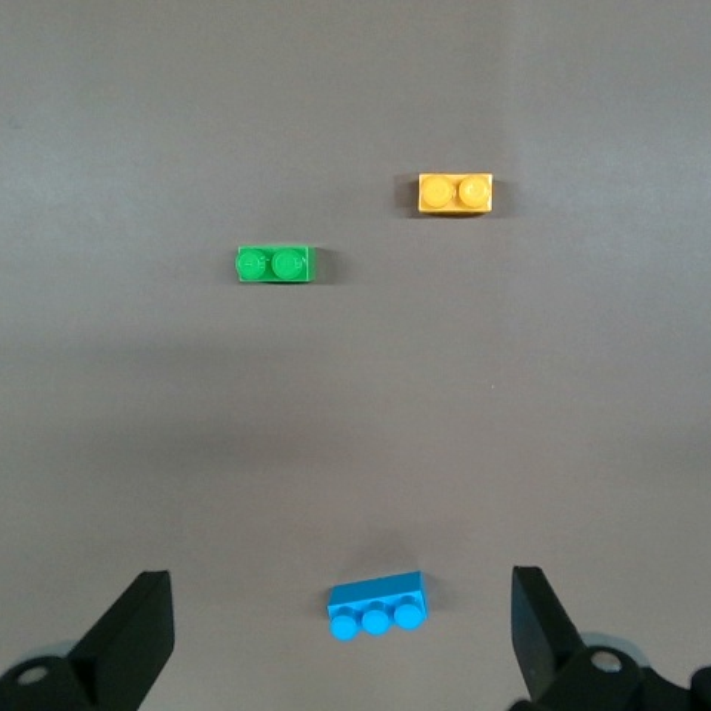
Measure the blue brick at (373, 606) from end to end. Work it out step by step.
Real size ≈ 9.6 cm
Endpoints: (329, 615), (427, 597)
Apparent size = √((427 − 329)² + (615 − 597)²) = 100 px
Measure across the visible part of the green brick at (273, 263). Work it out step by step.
Real size ≈ 6.7 cm
Endpoints: (236, 263), (314, 263)
Apparent size = 314 − 236 = 78 px
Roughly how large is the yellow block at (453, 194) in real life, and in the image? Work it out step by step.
Real size ≈ 6.0 cm
Endpoints: (419, 194), (491, 194)
Apparent size = 491 − 419 = 72 px
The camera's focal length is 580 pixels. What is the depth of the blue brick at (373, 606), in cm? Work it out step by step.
Depth = focal length × real size / apparent size = 580 × 9.6 / 100 = 55.7 cm
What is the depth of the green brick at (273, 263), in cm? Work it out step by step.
Depth = focal length × real size / apparent size = 580 × 6.7 / 78 = 49.8 cm
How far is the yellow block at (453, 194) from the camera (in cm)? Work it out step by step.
Depth = focal length × real size / apparent size = 580 × 6.0 / 72 = 48.3 cm
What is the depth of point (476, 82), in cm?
50.8
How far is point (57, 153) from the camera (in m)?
0.538
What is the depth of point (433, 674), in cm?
60.9
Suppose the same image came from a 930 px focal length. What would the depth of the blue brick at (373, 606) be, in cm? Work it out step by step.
Depth = focal length × real size / apparent size = 930 × 9.6 / 100 = 89.3 cm
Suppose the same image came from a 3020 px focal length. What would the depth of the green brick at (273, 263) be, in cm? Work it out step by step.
Depth = focal length × real size / apparent size = 3020 × 6.7 / 78 = 259.4 cm
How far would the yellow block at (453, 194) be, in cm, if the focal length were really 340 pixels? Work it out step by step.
Depth = focal length × real size / apparent size = 340 × 6.0 / 72 = 28.3 cm
